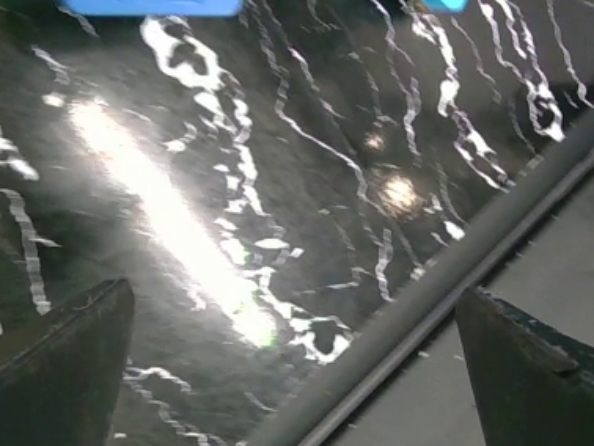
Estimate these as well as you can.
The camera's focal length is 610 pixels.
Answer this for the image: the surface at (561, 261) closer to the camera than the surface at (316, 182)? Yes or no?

No

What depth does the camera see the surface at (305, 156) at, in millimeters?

327

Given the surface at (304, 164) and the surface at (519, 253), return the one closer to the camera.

surface at (304, 164)

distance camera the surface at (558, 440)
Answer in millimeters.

92

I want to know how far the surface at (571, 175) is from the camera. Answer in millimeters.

433

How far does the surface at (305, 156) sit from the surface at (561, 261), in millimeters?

211

